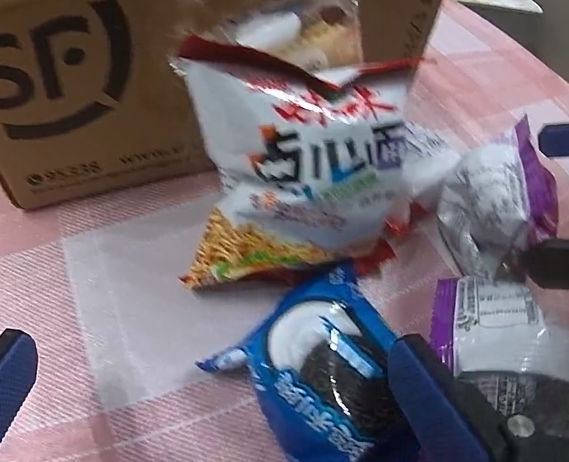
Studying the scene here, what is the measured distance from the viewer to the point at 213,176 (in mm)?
201

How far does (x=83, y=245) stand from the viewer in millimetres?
168

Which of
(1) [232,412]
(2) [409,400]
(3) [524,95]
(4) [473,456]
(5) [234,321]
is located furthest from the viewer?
(3) [524,95]

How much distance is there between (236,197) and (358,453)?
0.09m

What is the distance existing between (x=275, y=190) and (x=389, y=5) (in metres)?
0.11

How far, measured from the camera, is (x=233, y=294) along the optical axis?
0.543 feet

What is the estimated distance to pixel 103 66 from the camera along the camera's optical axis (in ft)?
0.43

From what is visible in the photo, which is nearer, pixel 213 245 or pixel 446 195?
pixel 213 245

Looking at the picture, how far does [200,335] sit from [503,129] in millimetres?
239

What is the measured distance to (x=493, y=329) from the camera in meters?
0.12

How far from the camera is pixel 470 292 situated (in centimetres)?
13.7

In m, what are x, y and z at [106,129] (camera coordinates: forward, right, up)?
(0.154, -0.070, 0.041)

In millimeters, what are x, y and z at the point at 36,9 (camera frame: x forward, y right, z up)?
(103, -76, 71)

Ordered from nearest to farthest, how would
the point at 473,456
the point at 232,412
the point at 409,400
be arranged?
the point at 473,456 → the point at 409,400 → the point at 232,412

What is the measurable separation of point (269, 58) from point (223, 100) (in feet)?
0.06

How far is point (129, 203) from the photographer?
0.607ft

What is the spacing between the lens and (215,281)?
0.15 m

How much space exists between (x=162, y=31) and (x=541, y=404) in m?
0.18

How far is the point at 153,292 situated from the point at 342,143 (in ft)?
0.31

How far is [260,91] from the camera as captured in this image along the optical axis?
0.378ft

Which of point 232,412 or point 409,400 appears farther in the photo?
point 232,412

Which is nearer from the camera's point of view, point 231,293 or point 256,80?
point 256,80

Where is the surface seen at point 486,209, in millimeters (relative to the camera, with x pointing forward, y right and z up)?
(147, 78, 7)
